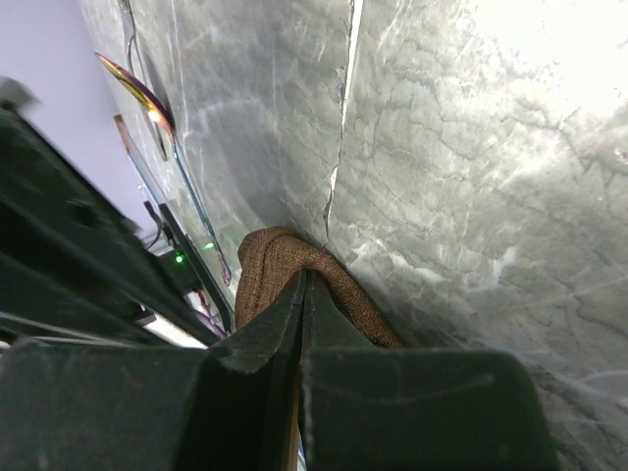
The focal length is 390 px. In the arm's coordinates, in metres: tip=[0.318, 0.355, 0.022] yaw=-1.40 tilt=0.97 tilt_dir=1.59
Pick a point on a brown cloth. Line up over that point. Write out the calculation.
Brown cloth: pixel (271, 254)
Where the gripper would land: (326, 271)
Offset right in the image ≈ -0.018 m
Offset up in the image ≈ 0.003 m
Image right, in the arm's axes = (cos(yaw), sin(yaw)) = (cos(-1.40), sin(-1.40)) = (0.170, -0.985)
Image up, in the arm's axes = (-sin(yaw), cos(yaw)) = (0.985, 0.170)
Move = offset right · image right + offset up · image up = -0.018 · (0.170, -0.985) + 0.003 · (0.985, 0.170) = (0.000, 0.018) m
Target = tip + move = (0.318, 0.355) + (0.000, 0.018) = (0.318, 0.373) m
Distance to move = √(0.000² + 0.018²) = 0.018 m
Lined up before moving (within 0.02 m)? 0.018 < 0.02, so yes
